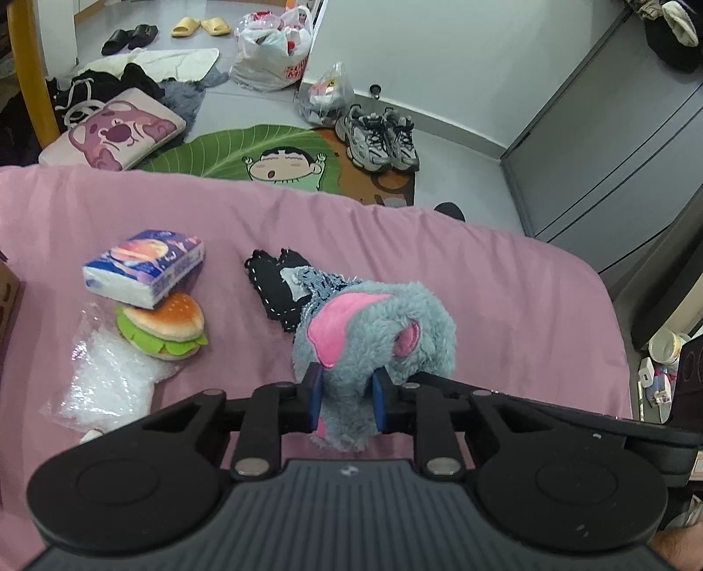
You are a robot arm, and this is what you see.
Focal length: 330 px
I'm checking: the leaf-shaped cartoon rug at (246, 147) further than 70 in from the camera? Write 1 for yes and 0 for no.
0

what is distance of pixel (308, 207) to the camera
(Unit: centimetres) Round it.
26 cm

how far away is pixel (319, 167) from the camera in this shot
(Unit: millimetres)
909 mm

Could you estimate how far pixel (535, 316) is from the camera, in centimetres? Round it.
28 cm

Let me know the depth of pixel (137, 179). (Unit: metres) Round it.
0.22 m

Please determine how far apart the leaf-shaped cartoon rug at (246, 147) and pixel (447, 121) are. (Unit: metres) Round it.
0.79 m

